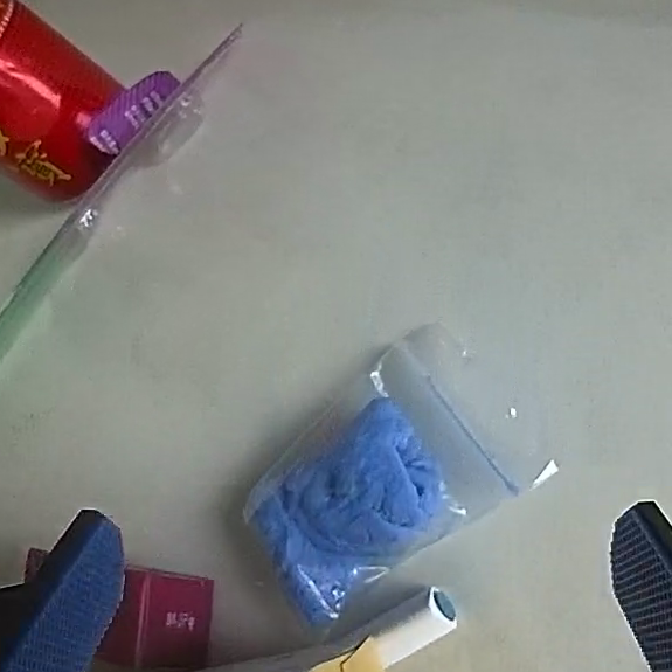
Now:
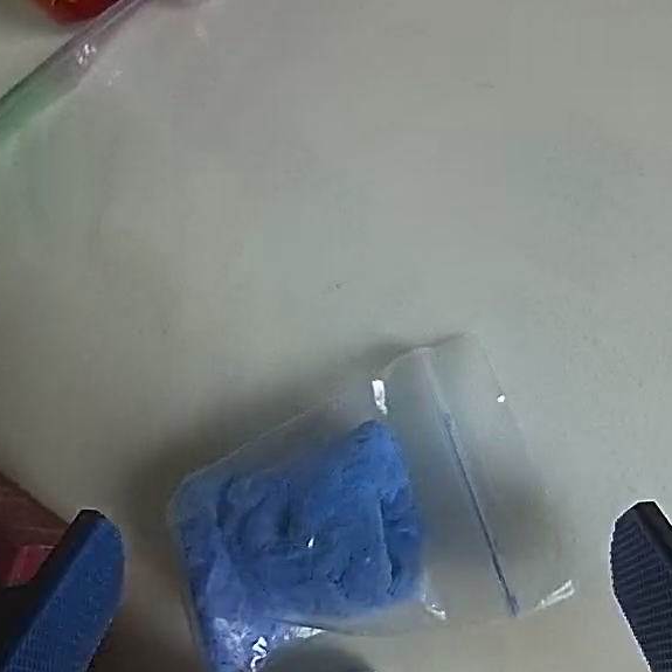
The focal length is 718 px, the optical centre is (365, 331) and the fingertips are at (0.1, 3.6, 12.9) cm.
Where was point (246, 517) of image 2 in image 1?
[303, 494]
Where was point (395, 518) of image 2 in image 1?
[411, 459]
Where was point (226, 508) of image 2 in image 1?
[287, 495]
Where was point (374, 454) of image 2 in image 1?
[382, 416]
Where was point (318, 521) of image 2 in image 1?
[354, 472]
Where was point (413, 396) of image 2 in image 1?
[400, 373]
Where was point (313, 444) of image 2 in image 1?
[338, 426]
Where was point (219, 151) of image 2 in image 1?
[215, 259]
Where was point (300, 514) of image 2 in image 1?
[341, 472]
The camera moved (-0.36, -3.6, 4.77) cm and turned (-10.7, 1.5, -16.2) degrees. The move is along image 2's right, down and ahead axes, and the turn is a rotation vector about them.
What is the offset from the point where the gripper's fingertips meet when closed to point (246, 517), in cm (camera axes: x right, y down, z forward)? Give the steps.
Same point in image 1: (303, 494)
Lens distortion: small
Without the rotation = (303, 494) rotated by (10.7, -1.5, 16.2) degrees = (262, 333)
Shift in y = 333 - 517 = -184 px
Pixels from centre = 333 - 331 = 2 px
Depth = (focal length · move down - pixels from centre · move ahead) / shift = (718 · (-3.6) - 2 · 4.77) / (-184) = (-2584.8 - 9.54) / (-184) = -2594.34 / (-184) = 14.1 cm
Right of the camera ≈ -2.4 cm
Down from the camera ≈ 3.8 cm
Offset = (right, down, depth) - fingertips = (-2.4, 3.8, 14.1) - (0.1, 3.6, 12.9) = (-2.5, 0.2, 1.2) cm
Between the fingers? maybe
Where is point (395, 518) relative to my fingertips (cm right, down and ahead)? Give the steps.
Same point in image 1: (411, 459)
Lens distortion: small
Without the rotation = (411, 459) rotated by (10.7, -1.5, 16.2) degrees = (374, 330)
Shift in y = 330 - 518 = -188 px
Pixels from centre = 330 - 331 = -1 px
Depth = (focal length · move down - pixels from centre · move ahead) / shift = (718 · (-3.6) - (-1) · 4.77) / (-188) = (-2584.8 - (-4.77)) / (-188) = -2580.03 / (-188) = 13.7 cm
Right of the camera = (x - centre x) · depth / focal length = (395 - 365) · 13.7 / 718 = 0.6 cm
Down from the camera = (y - centre y) · depth / focal length = (518 - 331) · 13.7 / 718 = 3.6 cm
Offset = (right, down, depth) - fingertips = (0.6, 3.6, 13.7) - (0.1, 3.6, 12.9) = (0.5, 0.0, 0.8) cm
Between the fingers? maybe
